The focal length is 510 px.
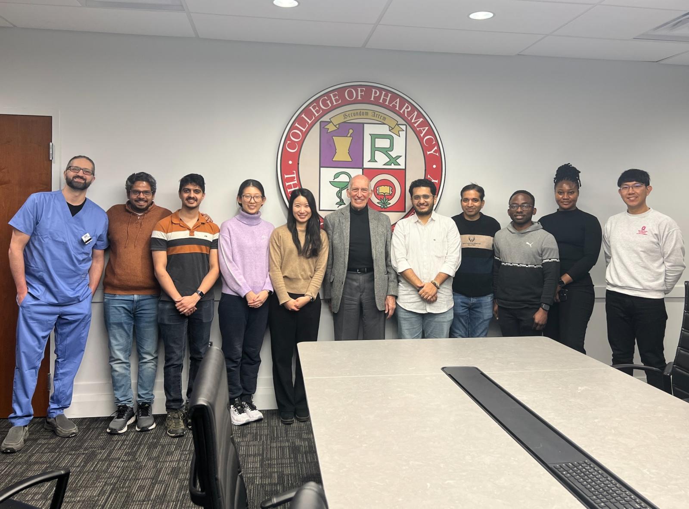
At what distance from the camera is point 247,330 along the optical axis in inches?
143

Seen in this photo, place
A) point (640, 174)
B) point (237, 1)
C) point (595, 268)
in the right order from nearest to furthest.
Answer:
1. point (237, 1)
2. point (640, 174)
3. point (595, 268)

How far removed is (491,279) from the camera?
12.4ft

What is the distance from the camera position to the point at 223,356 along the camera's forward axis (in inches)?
57.5

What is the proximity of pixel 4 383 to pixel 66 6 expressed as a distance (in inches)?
101

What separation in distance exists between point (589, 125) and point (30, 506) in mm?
4383

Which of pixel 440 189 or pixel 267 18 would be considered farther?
pixel 440 189

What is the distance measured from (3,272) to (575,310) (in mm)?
4094

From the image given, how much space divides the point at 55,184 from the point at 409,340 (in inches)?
106

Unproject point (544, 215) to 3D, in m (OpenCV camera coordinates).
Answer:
(1.62, -0.31, 4.13)

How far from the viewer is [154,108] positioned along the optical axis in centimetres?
367

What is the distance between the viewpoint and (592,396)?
71.7 inches

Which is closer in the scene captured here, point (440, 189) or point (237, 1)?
point (237, 1)

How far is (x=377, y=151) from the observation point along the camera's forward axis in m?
3.91

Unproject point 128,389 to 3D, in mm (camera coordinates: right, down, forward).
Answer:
(-1488, 931, 3502)

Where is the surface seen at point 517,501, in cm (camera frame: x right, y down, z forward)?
(39, 56, 114)

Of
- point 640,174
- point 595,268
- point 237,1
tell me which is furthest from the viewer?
point 595,268

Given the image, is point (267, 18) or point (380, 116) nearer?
point (267, 18)

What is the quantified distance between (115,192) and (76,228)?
0.50m

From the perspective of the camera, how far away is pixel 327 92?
12.5 feet

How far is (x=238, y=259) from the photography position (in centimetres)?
352

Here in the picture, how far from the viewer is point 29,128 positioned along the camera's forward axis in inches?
138

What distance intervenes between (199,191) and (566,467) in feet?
9.33
